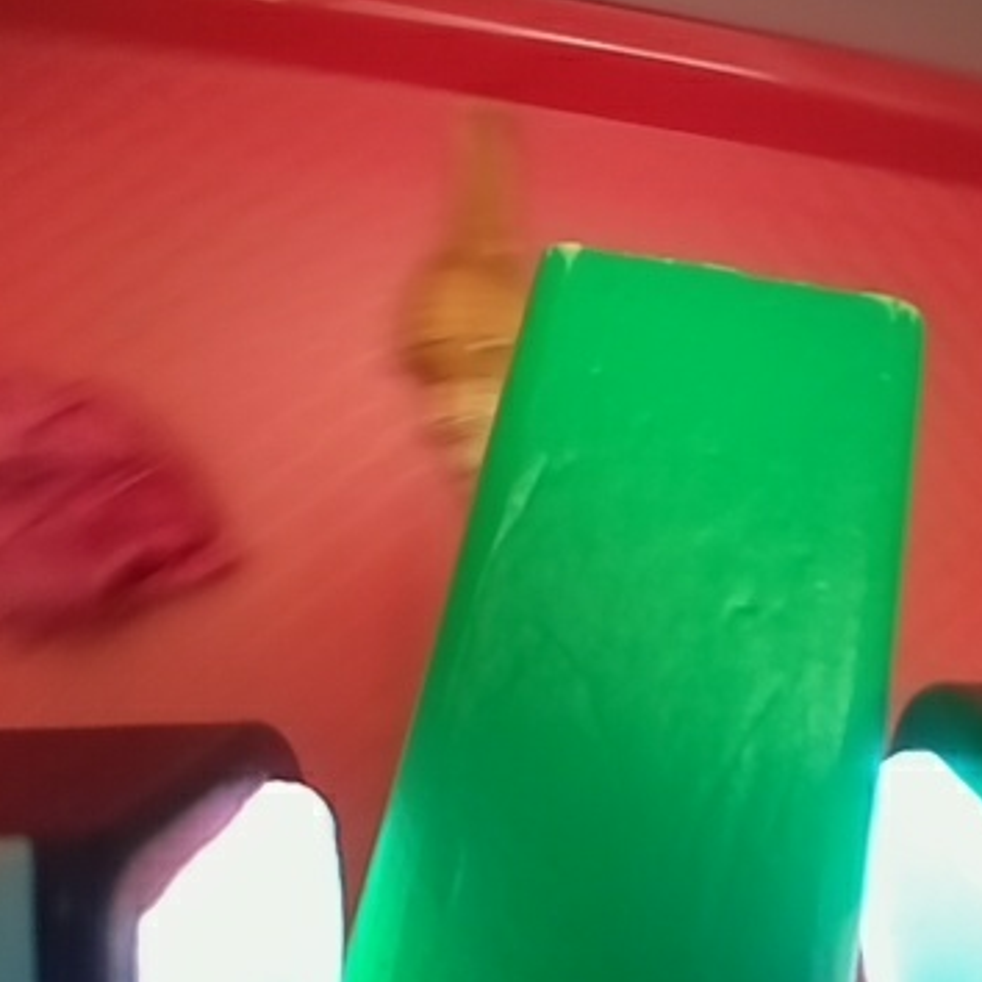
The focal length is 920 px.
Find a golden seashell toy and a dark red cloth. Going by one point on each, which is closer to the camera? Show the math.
Golden seashell toy: at (470, 292), depth ≈ 18.8 cm
Dark red cloth: at (76, 520), depth ≈ 16.2 cm
Depths: 16.2 < 18.8
Closer: dark red cloth
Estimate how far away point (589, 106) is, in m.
0.200
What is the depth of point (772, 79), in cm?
19.7
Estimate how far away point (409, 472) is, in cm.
19.3
